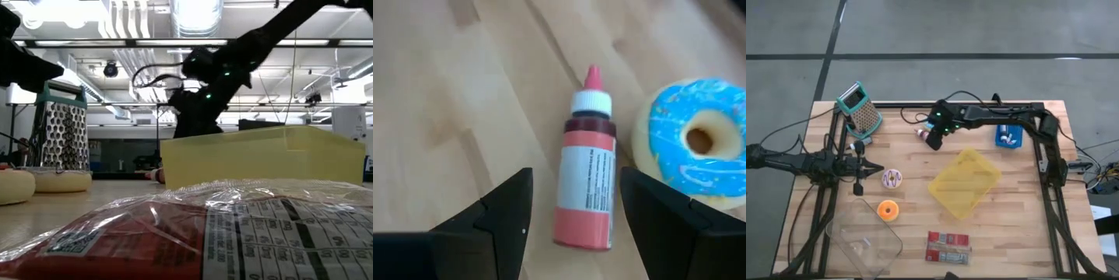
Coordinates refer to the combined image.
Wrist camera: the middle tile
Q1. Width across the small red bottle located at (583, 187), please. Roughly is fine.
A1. 3 centimeters

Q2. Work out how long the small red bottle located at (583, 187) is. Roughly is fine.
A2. 12 centimeters

